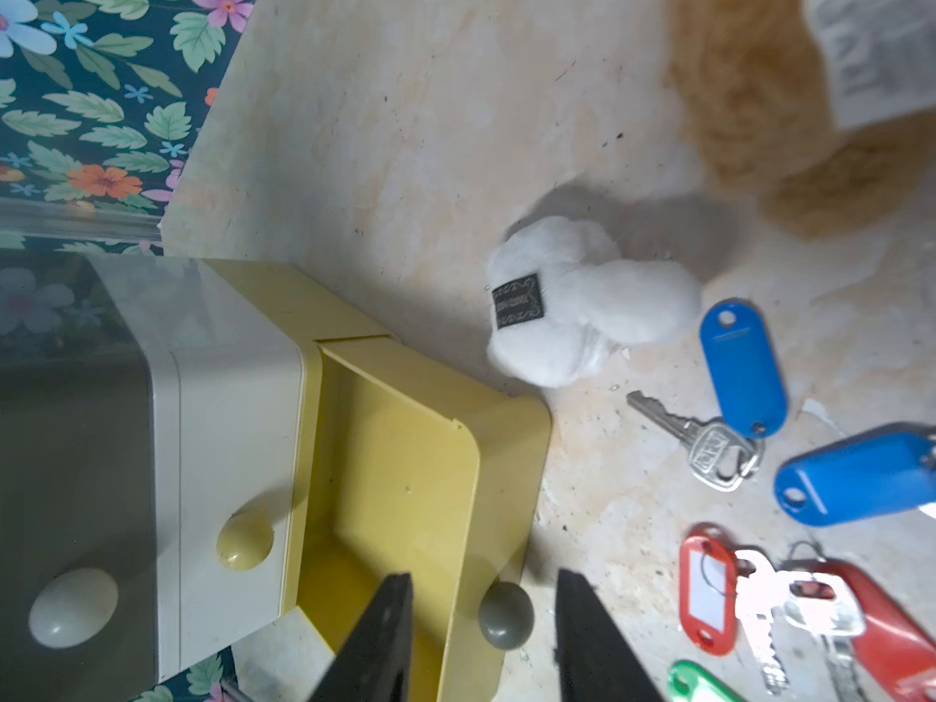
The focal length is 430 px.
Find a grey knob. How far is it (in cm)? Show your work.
Location: (505, 614)
Endpoints: (478, 615), (533, 615)
Span in pixels = 533 - 478 = 55 px
Real span: about 2.7 cm
Depth = focal length * real span / span in pixels = 430 * 2.7 / 55 = 21.1 cm
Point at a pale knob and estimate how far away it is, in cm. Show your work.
Location: (75, 604)
Endpoints: (51, 582), (95, 634)
Span in pixels = sqrt((95 - 51)^2 + (634 - 582)^2) = 68 px
Real span: about 2.9 cm
Depth = focal length * real span / span in pixels = 430 * 2.9 / 68 = 18.3 cm
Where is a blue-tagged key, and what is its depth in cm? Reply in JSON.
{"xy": [879, 473], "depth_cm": 14.0}
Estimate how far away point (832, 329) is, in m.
0.147
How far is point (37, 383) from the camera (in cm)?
17.1
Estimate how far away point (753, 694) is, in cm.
17.3
